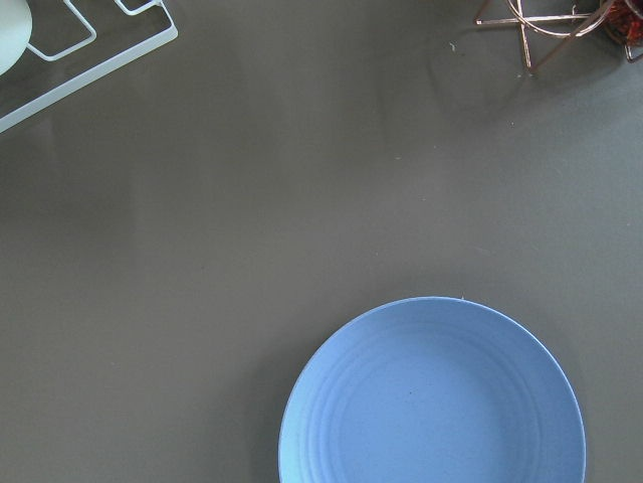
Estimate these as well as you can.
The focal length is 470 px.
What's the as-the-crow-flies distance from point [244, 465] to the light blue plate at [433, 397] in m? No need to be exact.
0.15 meters.

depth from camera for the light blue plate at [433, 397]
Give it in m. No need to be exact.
0.36 meters.

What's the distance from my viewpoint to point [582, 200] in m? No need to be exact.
0.39 meters.

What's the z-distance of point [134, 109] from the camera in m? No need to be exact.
0.37 meters.

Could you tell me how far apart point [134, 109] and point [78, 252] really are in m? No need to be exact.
0.12 meters.

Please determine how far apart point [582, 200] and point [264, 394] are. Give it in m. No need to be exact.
0.30 meters.

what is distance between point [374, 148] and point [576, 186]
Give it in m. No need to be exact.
0.17 meters.

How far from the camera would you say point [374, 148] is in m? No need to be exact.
0.38 meters.

